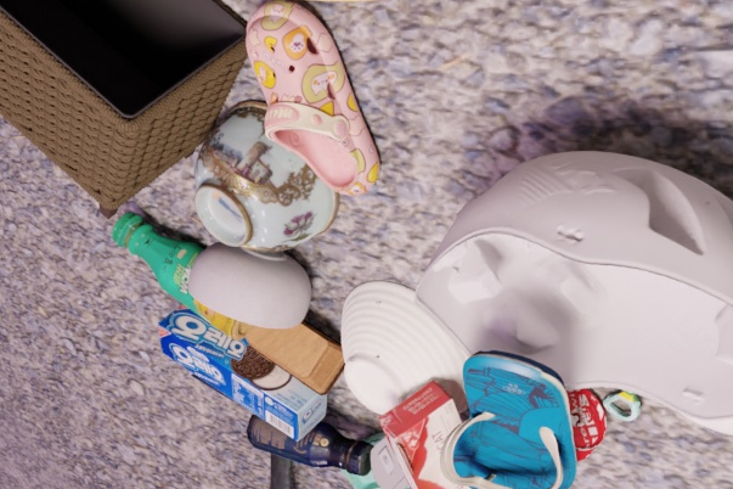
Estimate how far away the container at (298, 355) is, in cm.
125.9
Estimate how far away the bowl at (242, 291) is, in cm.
120.2
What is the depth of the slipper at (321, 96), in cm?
102.1
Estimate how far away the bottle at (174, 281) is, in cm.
133.5
